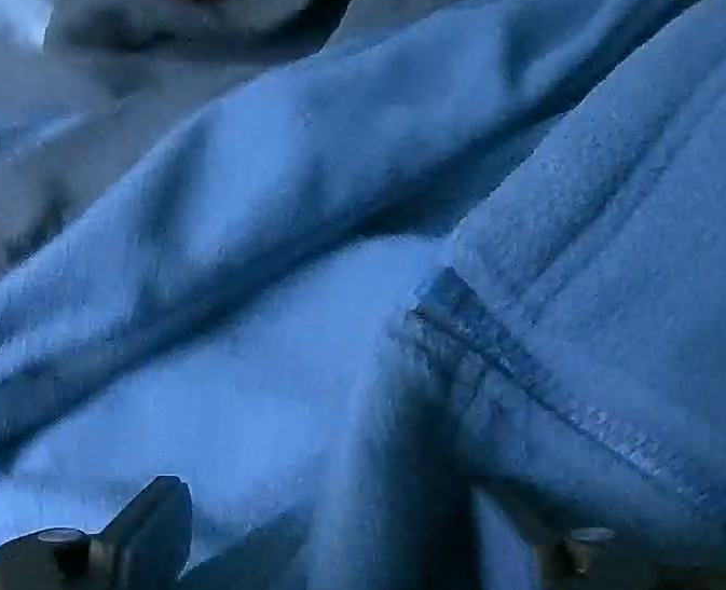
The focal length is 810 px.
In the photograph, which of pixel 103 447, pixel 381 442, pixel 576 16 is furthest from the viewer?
pixel 576 16

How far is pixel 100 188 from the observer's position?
0.28m

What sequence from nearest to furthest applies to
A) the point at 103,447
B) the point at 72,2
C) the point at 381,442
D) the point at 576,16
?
the point at 381,442
the point at 103,447
the point at 576,16
the point at 72,2

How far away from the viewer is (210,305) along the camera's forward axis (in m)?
0.24

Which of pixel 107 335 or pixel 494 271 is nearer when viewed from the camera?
pixel 494 271

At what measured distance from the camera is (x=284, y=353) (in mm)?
232

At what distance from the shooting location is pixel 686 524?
0.449 ft

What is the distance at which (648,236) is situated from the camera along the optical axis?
0.536 ft

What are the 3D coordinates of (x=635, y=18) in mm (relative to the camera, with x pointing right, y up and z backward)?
(119, 119, -318)

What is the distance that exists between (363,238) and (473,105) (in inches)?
2.75

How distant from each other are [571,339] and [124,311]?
0.14 metres

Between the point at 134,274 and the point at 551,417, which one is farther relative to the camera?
the point at 134,274

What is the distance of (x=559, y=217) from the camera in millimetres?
166

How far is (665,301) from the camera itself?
0.16 m

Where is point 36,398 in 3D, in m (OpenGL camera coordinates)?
(-0.097, -0.031, -0.223)

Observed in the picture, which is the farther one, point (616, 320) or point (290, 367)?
point (290, 367)

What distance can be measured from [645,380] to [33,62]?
0.37m

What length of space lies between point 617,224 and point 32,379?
0.552 feet

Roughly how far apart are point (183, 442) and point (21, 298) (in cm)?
7.3

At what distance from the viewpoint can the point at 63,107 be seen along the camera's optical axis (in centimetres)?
36.2

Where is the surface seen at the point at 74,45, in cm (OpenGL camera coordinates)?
(-16.2, 14.3, -41.9)

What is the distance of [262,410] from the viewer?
0.705ft

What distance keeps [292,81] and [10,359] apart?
143 mm
